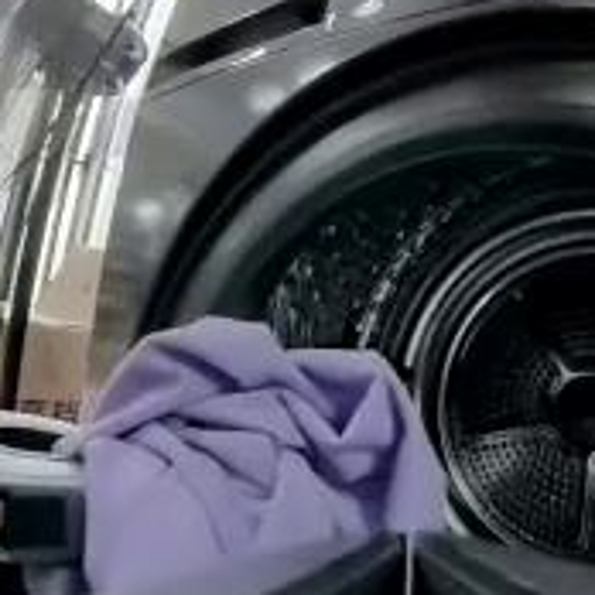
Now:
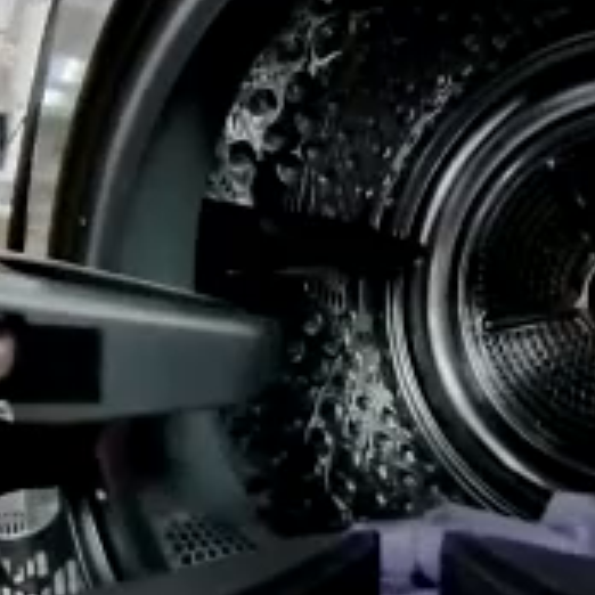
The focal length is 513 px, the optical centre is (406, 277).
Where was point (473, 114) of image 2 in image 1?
[450, 254]
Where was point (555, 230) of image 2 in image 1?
[525, 354]
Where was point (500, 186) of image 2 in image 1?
[475, 314]
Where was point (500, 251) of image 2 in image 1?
[476, 371]
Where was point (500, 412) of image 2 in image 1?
[478, 513]
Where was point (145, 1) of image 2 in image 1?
[211, 214]
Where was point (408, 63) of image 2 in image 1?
[398, 215]
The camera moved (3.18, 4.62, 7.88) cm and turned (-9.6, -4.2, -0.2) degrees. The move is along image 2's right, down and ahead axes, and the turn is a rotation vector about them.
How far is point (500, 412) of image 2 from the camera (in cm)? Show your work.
Same point in image 1: (478, 513)
Lens distortion: too large to triangulate
Depth ≈ 63.1 cm
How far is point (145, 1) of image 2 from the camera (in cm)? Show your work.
Same point in image 1: (211, 214)
Lens distortion: too large to triangulate
Depth ≈ 22.0 cm
